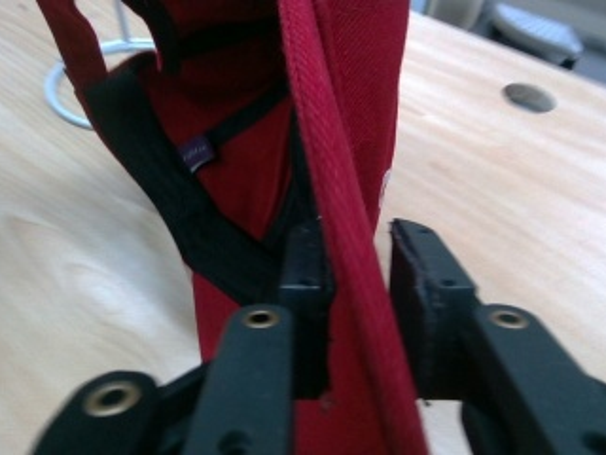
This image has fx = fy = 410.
Quick one: depth of point x=245, y=313? Roughly is fine. Don't use digits.

seventy-three millimetres

At what distance from the camera does point x=326, y=313 appear? Roughly is fine. Don't use digits.

seventy-eight millimetres

Judging from the image, how far is point x=40, y=118 from point x=597, y=163? Roughly is fine. Don't use digits.

four hundred forty millimetres

